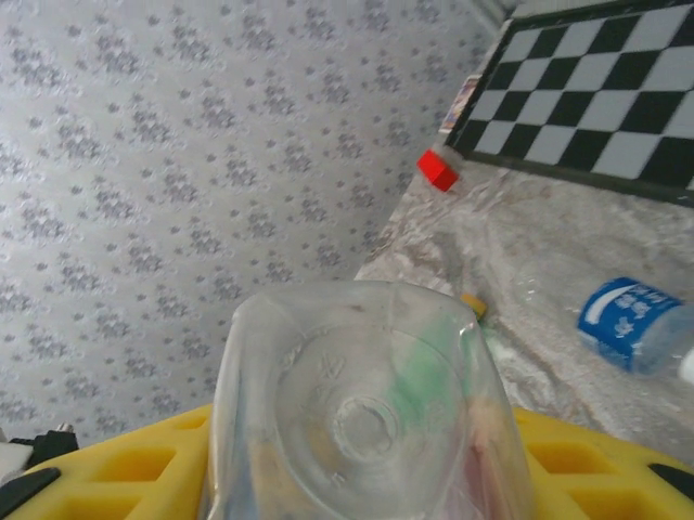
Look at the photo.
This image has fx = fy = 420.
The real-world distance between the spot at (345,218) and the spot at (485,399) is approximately 642 millimeters.
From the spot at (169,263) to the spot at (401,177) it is 396 millimeters.
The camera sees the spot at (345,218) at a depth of 708 millimeters.
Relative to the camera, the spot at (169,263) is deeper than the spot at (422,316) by 540 millimeters.
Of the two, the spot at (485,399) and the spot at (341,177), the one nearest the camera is the spot at (485,399).
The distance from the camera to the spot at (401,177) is 721 millimeters.
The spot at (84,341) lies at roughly 617 millimeters from the camera.
